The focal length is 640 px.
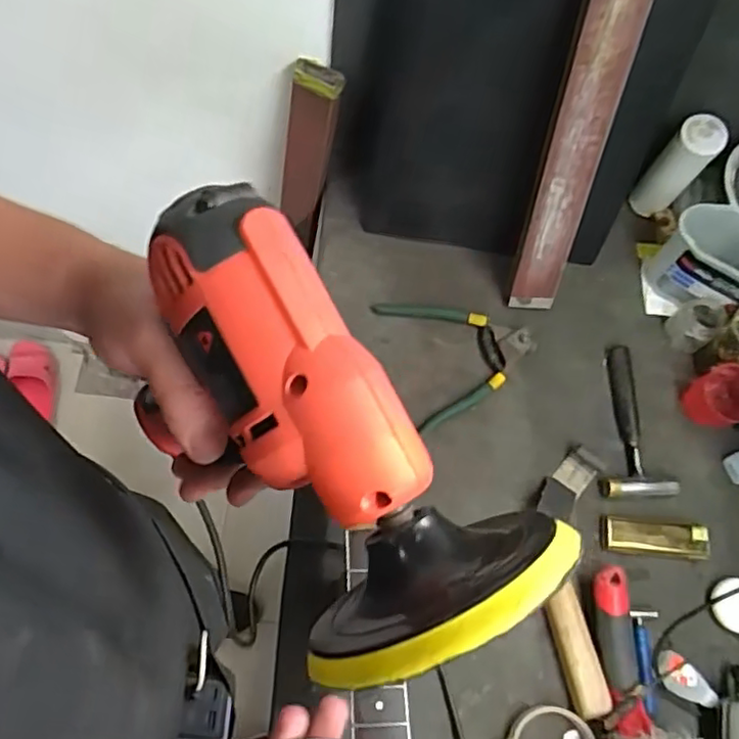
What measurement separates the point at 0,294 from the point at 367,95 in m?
0.55

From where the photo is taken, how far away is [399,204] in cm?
81.7

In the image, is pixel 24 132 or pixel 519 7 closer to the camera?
pixel 519 7

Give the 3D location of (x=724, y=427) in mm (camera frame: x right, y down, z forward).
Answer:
(402, 70, 757)

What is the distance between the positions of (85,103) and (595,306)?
0.69 m

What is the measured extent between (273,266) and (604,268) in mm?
671

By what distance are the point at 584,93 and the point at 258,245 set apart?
0.48 metres

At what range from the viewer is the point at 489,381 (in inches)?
29.67

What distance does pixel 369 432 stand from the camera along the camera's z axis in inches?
9.67

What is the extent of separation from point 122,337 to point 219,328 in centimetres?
7.4

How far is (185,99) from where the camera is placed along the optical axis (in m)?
0.82

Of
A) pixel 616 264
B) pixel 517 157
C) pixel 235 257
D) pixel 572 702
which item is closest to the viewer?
pixel 235 257

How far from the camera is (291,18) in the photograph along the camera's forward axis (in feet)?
2.37

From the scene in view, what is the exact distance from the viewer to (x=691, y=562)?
69.1 cm

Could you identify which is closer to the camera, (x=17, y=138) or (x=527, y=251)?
(x=527, y=251)

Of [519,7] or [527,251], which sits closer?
[519,7]

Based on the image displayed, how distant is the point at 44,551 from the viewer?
23.7 centimetres

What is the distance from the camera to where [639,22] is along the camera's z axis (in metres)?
0.57

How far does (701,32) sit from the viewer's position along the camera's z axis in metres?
0.63

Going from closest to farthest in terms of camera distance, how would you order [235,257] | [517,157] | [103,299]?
[235,257]
[103,299]
[517,157]

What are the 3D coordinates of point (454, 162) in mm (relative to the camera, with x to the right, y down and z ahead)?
(95, -235, 776)

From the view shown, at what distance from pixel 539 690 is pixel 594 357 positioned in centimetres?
37.6

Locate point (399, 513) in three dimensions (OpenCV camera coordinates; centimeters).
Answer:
(1.2, 5.9, 25.9)
